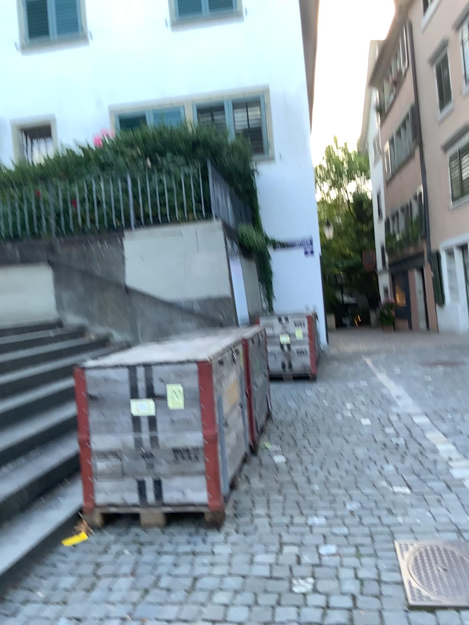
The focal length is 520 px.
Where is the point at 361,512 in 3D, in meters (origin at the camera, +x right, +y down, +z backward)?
(0.70, 1.14, -2.85)

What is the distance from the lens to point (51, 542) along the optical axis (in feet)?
8.95

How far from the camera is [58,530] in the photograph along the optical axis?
285 centimetres

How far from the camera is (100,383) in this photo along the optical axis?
296cm

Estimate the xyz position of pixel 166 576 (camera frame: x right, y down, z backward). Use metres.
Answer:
(-0.31, 1.24, -2.37)

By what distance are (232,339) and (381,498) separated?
143 centimetres

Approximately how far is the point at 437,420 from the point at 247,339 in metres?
1.83

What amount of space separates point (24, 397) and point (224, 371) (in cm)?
188

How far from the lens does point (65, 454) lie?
11.8ft

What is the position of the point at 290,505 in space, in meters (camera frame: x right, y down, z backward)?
(0.33, 1.16, -3.01)

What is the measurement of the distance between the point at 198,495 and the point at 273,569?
655 millimetres

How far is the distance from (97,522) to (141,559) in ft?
1.73

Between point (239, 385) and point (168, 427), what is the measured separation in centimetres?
101

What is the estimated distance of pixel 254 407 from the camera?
14.0ft

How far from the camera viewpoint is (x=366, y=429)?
4332mm

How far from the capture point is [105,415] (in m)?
2.97

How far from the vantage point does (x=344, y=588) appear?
219 cm

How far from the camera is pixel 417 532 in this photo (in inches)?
102
